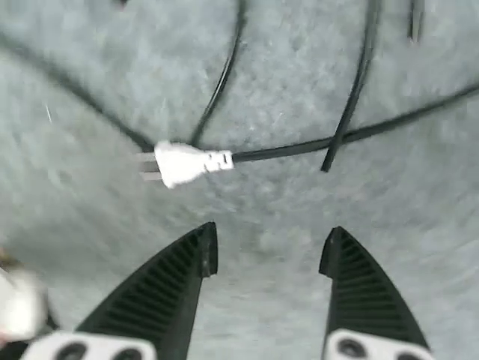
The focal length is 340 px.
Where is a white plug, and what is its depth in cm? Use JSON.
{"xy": [182, 163], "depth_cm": 18.4}
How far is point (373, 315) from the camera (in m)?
0.086
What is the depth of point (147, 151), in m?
0.191
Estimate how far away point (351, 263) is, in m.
0.107
